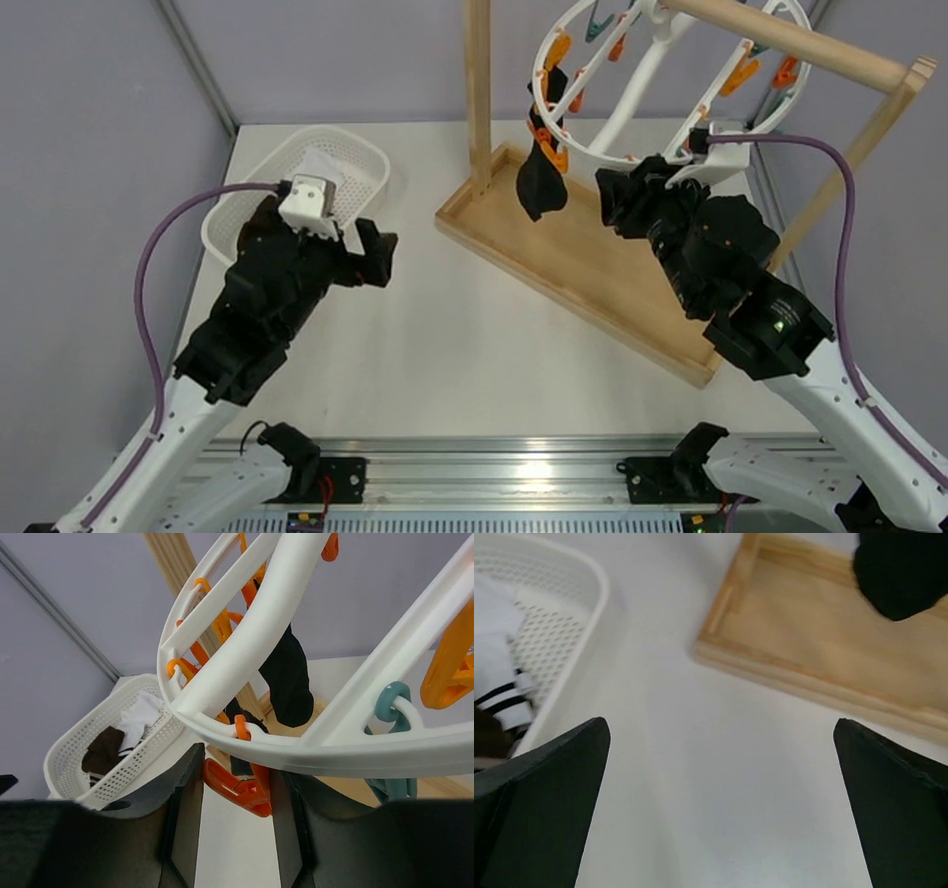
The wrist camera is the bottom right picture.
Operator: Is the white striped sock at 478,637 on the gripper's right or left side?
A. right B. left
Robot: B
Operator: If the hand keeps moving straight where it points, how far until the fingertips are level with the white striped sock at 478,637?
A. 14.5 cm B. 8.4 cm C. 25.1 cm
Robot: C
